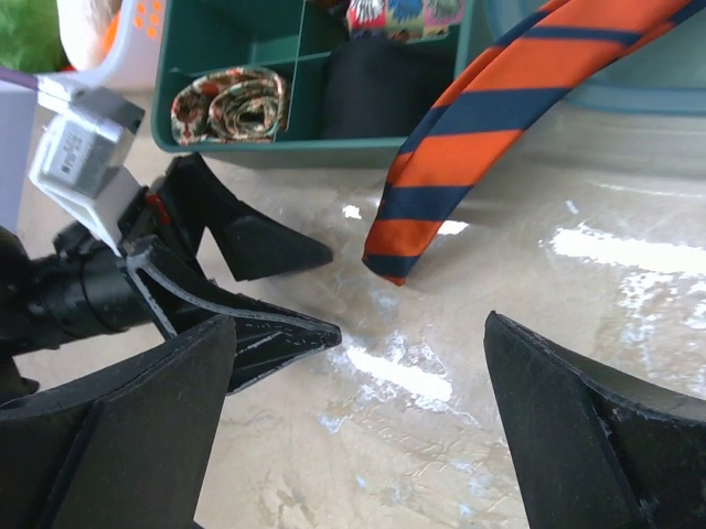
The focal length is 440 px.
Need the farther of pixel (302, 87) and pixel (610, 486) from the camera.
pixel (302, 87)
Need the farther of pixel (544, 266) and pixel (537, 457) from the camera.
pixel (544, 266)
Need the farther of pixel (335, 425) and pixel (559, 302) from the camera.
pixel (335, 425)
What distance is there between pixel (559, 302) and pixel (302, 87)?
approximately 8.2 inches
